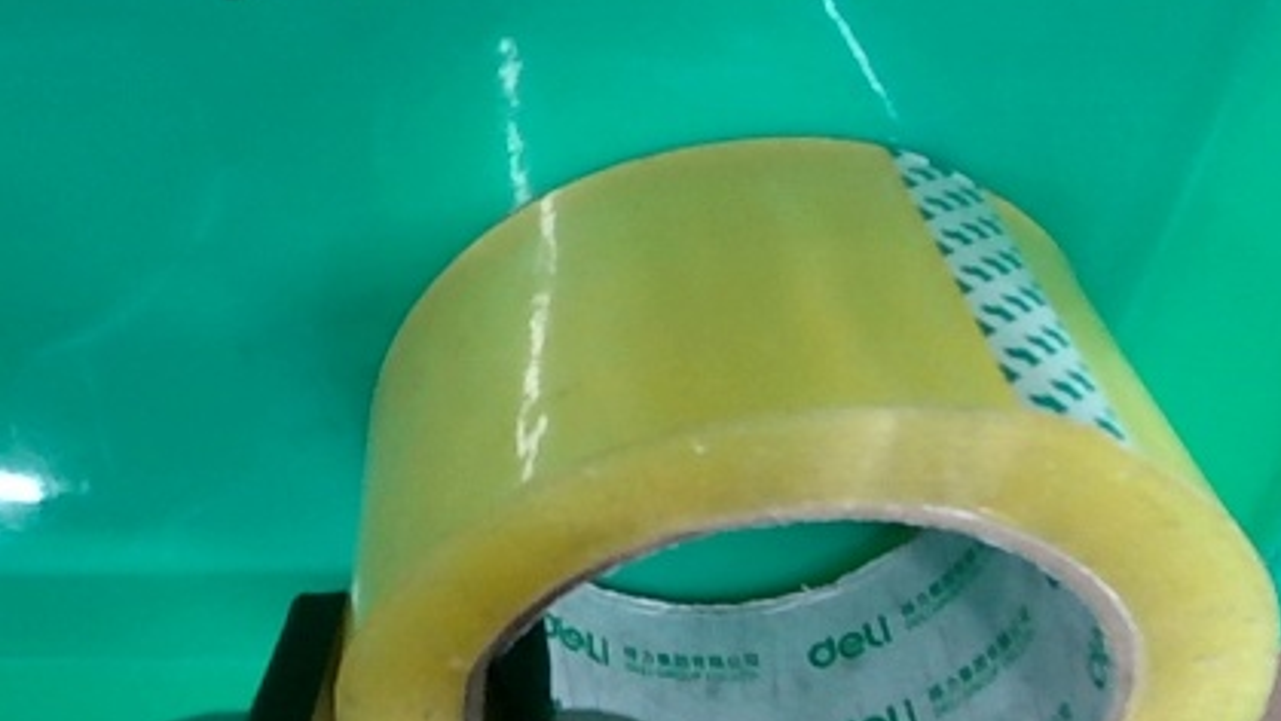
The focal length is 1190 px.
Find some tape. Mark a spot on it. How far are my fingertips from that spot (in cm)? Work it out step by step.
Where the fingertips would meet: at (418, 662), depth ≈ 16.4 cm
Tape: at (704, 340), depth ≈ 12.2 cm
Ahead = object depth − fingertip depth = 12.2 − 16.4 = -4.2 cm
Right of the fingertips ≈ 3.2 cm
Down from the fingertips ≈ -4.9 cm
Total distance = √(ahead² + right² + down²) = √((-4.2)² + 3.2² + (-4.9)²) = 7.2 cm
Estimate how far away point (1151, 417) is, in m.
0.126
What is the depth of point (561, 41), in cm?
13.8
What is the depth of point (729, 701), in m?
0.181
